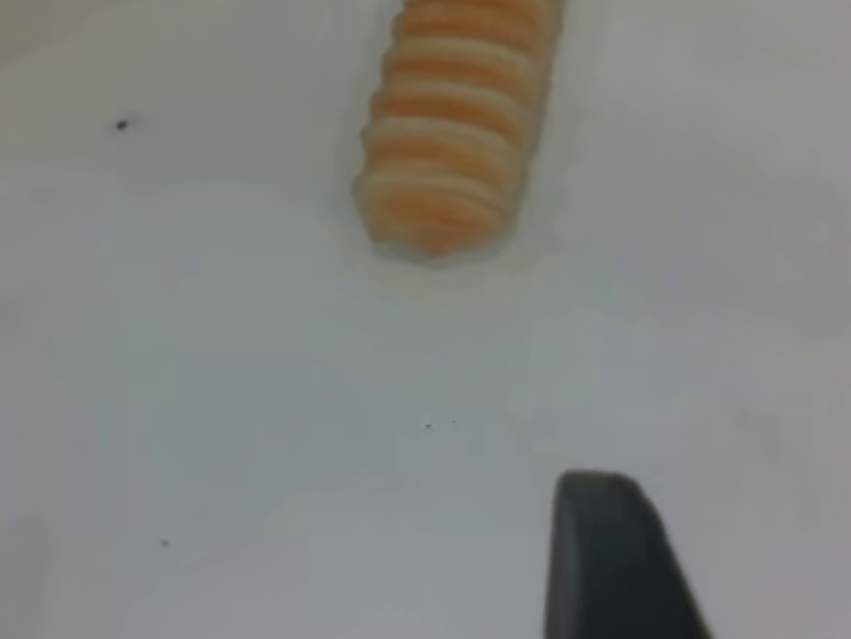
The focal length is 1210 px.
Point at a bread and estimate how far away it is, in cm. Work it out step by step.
Pixel: (457, 107)
Opposite edges: (385, 61), (542, 100)
Size in the image = sqrt((542 - 385)^2 + (100 - 61)^2) = 162 px
Actual size ≈ 6.1 cm
Distance = focal length * actual size / size in the image = 1210 * 6.1 / 162 = 45.6 cm
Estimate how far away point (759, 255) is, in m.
0.46
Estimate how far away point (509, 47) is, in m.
0.46
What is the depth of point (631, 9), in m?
0.50
